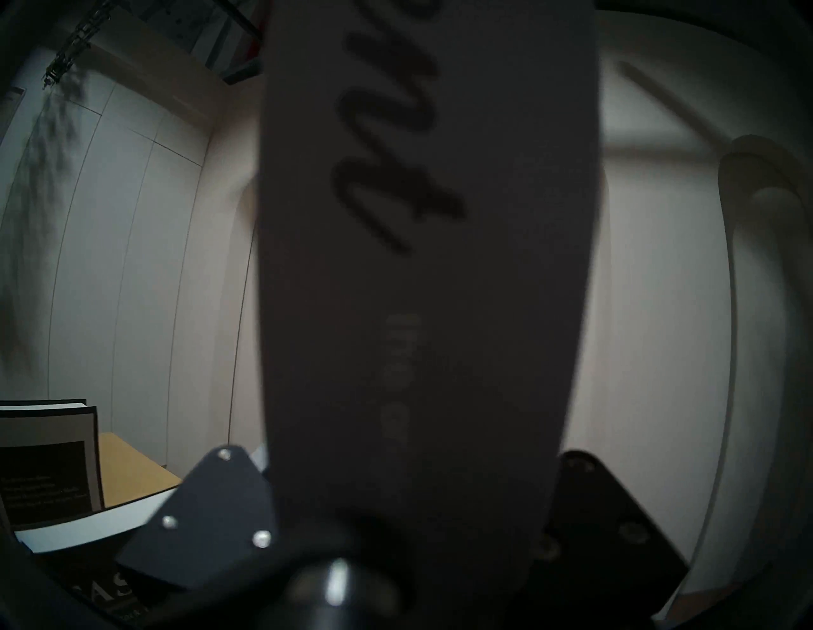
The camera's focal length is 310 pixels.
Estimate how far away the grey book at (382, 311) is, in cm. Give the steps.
Real size ≈ 5.7 cm
Edges: (258, 309), (583, 316)
Size in pixels = √((583 - 258)² + (316 - 309)²) = 325 px
Distance from the camera = focal length · real size / size in pixels = 310 · 5.7 / 325 = 5.4 cm
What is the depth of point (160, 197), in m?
1.777
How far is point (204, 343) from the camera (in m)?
1.870
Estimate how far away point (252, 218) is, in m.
2.034
